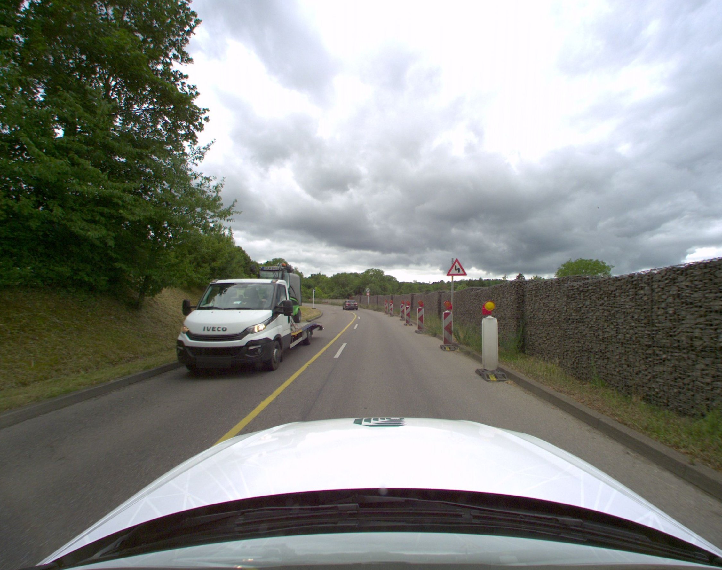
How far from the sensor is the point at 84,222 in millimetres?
8538

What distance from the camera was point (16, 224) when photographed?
7407 millimetres

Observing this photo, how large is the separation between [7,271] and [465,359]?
35.4 ft

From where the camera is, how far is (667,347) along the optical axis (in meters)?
3.74

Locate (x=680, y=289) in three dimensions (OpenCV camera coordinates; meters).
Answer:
(3.95, 0.06, 3.63)

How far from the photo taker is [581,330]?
5.36m

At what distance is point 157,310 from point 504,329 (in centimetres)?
1176

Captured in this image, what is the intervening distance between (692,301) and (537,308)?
3.86 metres

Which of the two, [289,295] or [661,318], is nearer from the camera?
[661,318]

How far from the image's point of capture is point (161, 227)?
34.6ft

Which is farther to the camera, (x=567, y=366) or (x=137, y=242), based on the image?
(x=137, y=242)

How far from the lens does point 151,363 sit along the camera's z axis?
24.7 feet

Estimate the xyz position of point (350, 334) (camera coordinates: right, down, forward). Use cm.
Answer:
(-44, 232, 1458)

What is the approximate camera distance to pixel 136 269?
31.0 ft

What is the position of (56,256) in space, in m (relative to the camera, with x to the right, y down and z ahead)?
(-7.98, -0.71, 8.61)

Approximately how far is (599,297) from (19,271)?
11702mm

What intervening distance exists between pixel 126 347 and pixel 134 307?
2.39 m

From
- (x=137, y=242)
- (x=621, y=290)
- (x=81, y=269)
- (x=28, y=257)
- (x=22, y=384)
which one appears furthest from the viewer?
(x=137, y=242)

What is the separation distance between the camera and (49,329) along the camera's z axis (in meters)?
7.28

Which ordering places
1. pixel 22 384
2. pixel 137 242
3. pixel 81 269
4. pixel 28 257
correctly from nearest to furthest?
pixel 22 384 < pixel 28 257 < pixel 81 269 < pixel 137 242

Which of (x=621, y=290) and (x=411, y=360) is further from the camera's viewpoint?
(x=411, y=360)

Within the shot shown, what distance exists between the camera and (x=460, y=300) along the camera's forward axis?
13401 millimetres

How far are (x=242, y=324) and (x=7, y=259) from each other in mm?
5779
